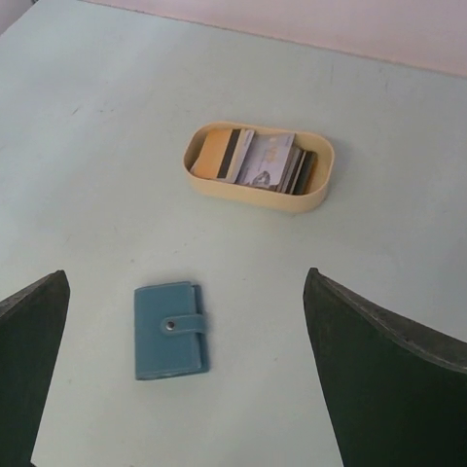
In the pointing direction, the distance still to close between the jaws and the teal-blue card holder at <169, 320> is 13.7 cm.
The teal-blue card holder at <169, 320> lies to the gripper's left.
